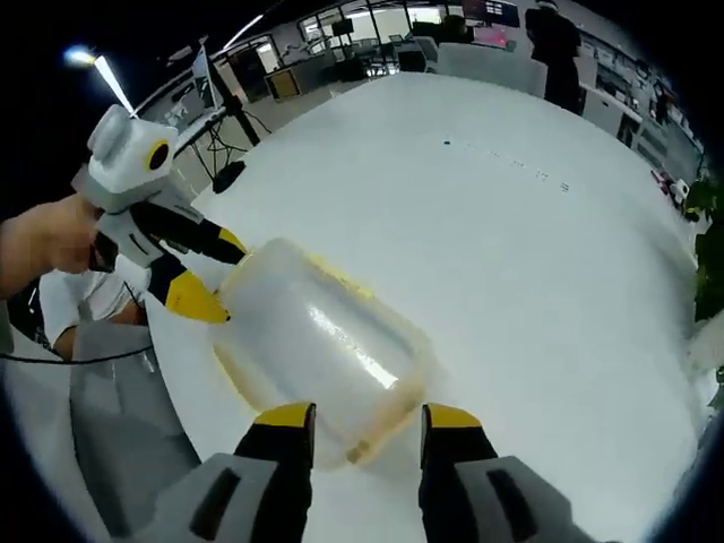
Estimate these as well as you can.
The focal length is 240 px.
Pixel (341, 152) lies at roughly 383 mm from the camera.
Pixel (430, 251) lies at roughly 242 mm from the camera.
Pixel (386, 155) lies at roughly 345 mm from the camera.
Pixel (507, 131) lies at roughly 326 mm from the camera.
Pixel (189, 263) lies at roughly 352 mm from the camera.
